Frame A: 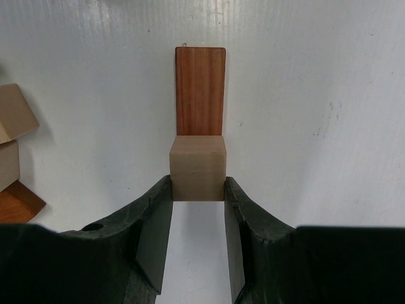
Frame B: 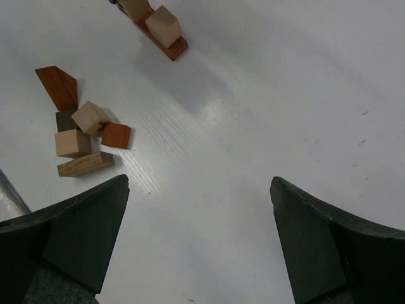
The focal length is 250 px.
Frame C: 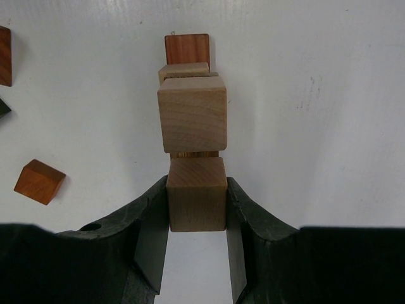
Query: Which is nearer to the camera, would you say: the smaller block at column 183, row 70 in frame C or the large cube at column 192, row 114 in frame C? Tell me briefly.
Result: The large cube is nearer the lens.
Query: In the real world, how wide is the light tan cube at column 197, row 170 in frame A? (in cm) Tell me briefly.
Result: Something like 3.0 centimetres.
